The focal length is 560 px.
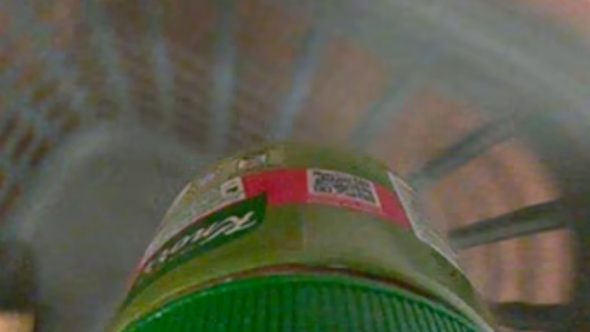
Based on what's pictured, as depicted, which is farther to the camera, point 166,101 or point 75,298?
point 75,298

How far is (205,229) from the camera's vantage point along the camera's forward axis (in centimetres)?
8.5

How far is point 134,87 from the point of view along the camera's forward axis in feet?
1.09

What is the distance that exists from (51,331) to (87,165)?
114mm

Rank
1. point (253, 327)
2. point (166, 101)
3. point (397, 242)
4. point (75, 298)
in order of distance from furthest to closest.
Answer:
point (75, 298), point (166, 101), point (397, 242), point (253, 327)

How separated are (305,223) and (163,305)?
2.3 centimetres

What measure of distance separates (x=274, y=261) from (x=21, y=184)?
34.0 centimetres

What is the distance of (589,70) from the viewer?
0.17 meters

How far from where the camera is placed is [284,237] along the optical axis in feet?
0.25

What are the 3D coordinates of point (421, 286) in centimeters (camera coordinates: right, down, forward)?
(1.6, 1.6, 7.2)

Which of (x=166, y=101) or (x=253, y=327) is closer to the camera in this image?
(x=253, y=327)

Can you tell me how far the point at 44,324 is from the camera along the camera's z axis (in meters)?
0.36

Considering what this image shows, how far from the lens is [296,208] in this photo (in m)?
0.09

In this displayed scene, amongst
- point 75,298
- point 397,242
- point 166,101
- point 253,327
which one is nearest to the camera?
point 253,327

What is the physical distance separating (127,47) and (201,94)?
0.146 ft

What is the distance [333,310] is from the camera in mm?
64

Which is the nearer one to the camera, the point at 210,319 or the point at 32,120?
the point at 210,319

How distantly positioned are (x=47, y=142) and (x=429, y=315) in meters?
0.35

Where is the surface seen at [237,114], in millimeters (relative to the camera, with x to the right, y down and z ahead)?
(-30, -27, 300)

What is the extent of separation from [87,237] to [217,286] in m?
0.34

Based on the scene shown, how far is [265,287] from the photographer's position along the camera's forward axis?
6.7 cm

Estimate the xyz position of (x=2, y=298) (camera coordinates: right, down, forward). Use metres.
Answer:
(-0.193, 0.087, 0.364)

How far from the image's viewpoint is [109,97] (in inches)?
14.16
